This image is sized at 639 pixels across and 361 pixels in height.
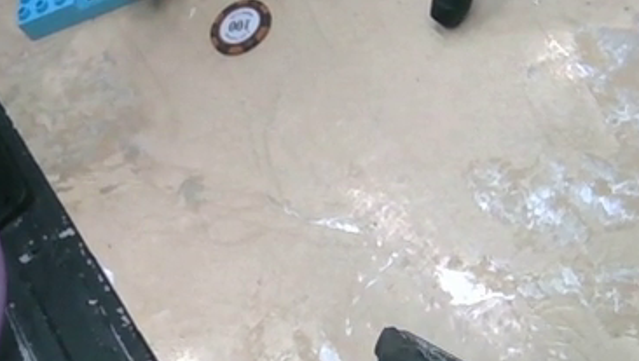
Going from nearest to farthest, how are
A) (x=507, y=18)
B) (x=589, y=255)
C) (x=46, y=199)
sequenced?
(x=589, y=255) < (x=507, y=18) < (x=46, y=199)

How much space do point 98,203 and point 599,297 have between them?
27.5 centimetres

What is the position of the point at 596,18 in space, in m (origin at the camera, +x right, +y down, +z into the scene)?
(0.129, -0.077, 0.406)

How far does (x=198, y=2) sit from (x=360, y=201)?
0.194 meters

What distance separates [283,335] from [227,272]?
4.9 centimetres

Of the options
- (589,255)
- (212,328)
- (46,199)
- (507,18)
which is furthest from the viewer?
(46,199)

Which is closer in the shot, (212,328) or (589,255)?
(589,255)

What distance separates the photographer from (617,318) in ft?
1.101

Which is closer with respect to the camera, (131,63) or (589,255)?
(589,255)

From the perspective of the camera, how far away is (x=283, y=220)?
40.5 cm

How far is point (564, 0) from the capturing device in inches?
16.40

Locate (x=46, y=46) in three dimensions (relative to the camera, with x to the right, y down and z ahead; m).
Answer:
(-0.199, -0.099, 0.537)

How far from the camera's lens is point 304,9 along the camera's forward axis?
471 millimetres

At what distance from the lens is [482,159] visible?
38.8cm

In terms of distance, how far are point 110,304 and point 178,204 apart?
6.9cm

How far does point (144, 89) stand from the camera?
0.484m

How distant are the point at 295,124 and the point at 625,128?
159mm

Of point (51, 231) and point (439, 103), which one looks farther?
point (51, 231)

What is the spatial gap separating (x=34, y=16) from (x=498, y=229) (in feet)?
1.154

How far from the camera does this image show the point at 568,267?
1.153 ft

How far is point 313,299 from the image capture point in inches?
14.94

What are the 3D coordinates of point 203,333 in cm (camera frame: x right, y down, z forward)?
(-6.1, 8.0, 38.7)

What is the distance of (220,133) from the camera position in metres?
0.446
